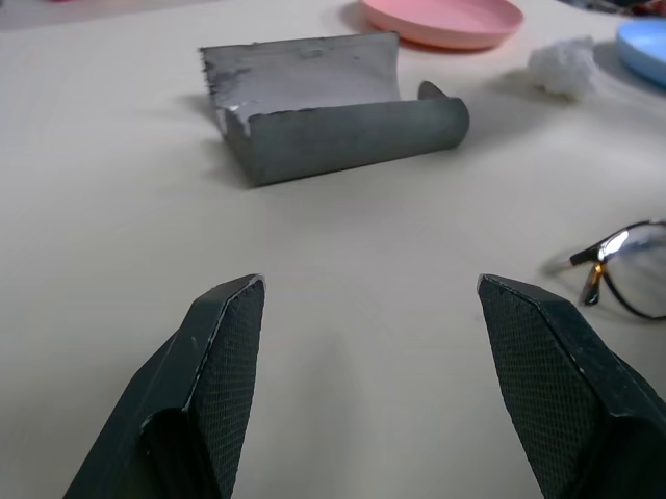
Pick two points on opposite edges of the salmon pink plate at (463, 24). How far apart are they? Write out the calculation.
True span ~ 16.0 cm
Opposite edges: (376, 24), (520, 24)
Span in the image = 520 - 376 = 144 px
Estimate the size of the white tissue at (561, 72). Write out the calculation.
True span ~ 4.7 cm
Opposite edges: (559, 42), (564, 96)
Span in the image = sqrt((564 - 559)**2 + (96 - 42)**2) = 54 px
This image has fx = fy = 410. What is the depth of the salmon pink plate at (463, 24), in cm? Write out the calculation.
Distance = focal length * true span / span in the image = 410 * 16.0 / 144 = 45.6 cm
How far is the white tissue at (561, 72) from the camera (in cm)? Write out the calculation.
Distance = focal length * true span / span in the image = 410 * 4.7 / 54 = 35.7 cm
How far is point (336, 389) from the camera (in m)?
0.156
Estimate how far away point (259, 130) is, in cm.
22.5
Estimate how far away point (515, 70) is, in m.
0.406
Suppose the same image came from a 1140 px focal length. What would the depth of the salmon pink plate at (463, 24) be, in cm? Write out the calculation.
Distance = focal length * true span / span in the image = 1140 * 16.0 / 144 = 126.7 cm
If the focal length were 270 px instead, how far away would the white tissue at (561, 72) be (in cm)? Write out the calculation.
Distance = focal length * true span / span in the image = 270 * 4.7 / 54 = 23.5 cm
